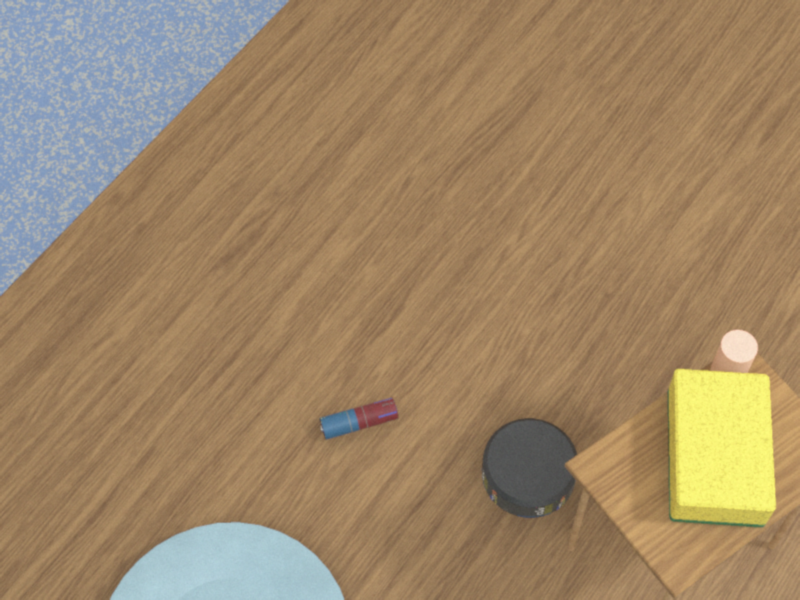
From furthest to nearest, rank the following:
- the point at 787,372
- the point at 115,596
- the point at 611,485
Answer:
1. the point at 787,372
2. the point at 115,596
3. the point at 611,485

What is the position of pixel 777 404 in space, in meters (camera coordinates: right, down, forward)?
(0.292, 0.081, 1.108)

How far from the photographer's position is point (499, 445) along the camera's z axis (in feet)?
4.181

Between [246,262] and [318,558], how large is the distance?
1.022ft

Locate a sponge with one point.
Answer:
(720, 448)

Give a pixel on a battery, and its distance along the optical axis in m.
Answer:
[359,418], 1.305 m

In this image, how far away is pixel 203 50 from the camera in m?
2.554

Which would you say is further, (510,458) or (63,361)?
(63,361)

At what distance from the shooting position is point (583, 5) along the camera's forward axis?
5.097 ft

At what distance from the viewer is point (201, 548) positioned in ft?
4.119

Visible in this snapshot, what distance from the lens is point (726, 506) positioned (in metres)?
1.030

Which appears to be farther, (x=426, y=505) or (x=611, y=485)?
(x=426, y=505)

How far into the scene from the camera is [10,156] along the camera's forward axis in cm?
245.2

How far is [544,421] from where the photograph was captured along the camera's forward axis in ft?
4.223

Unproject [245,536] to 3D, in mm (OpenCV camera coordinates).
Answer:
(-136, 208, 1258)

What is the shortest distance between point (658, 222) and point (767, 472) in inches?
17.00

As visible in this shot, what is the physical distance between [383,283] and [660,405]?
14.63 inches

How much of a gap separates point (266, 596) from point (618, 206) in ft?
1.706

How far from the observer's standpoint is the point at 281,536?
4.117 ft
